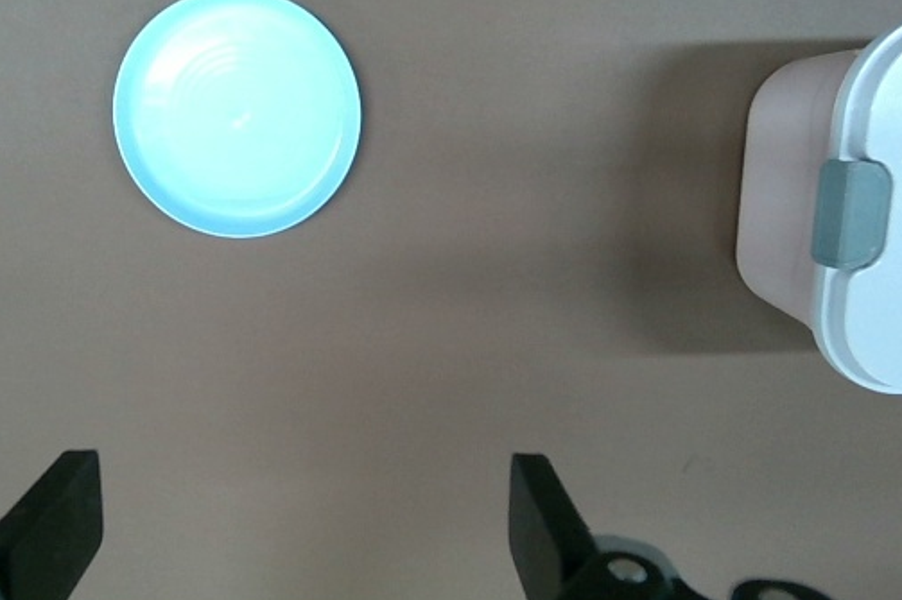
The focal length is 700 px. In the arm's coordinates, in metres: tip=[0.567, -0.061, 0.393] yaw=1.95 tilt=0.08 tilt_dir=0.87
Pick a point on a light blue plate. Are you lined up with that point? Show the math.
Light blue plate: at (237, 88)
Going straight down, the gripper lands at: (317, 230)
Gap right in the image ≈ -0.058 m
Gap up in the image ≈ 0.113 m
Image right, in the arm's axes = (cos(yaw), sin(yaw)) = (cos(1.95), sin(1.95)) = (-0.370, 0.929)
Image up, in the arm's axes = (-sin(yaw), cos(yaw)) = (-0.929, -0.370)
Move = gap right × image right + gap up × image up = -0.058 × (-0.370, 0.929) + 0.113 × (-0.929, -0.370) = (-0.084, -0.096) m
New position = tip + move = (0.567, -0.061) + (-0.084, -0.096) = (0.483, -0.157) m
Distance to move = √((-0.084)² + (-0.096)²) = 0.128 m
Lined up (within 0.02 m)? 0.128 ≥ 0.02, so no
